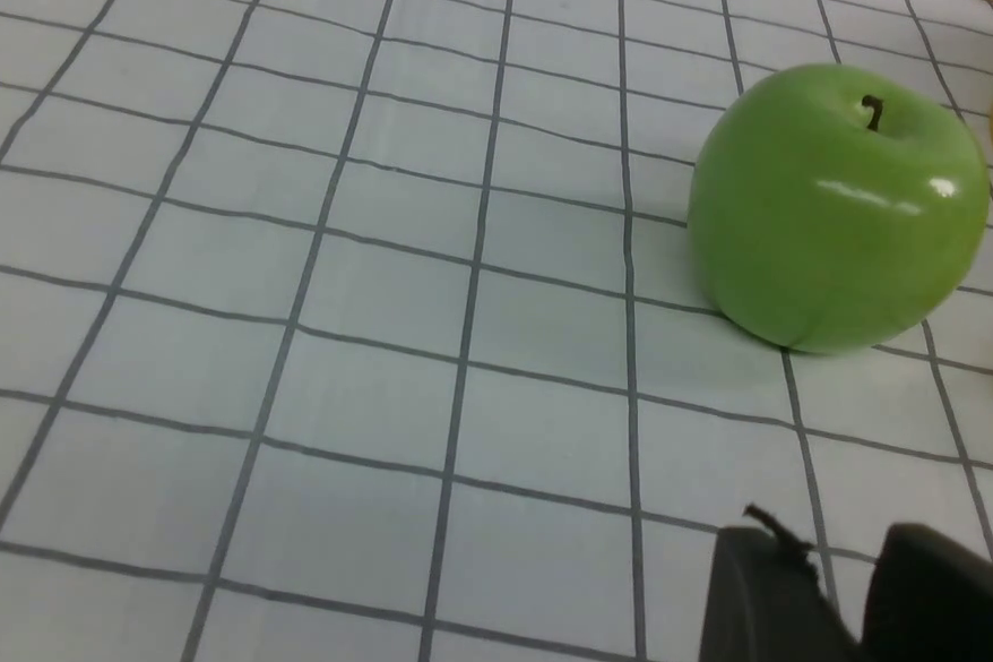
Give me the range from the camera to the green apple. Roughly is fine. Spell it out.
Two hundred fifty-nine millimetres.
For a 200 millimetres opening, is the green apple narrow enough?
Yes.
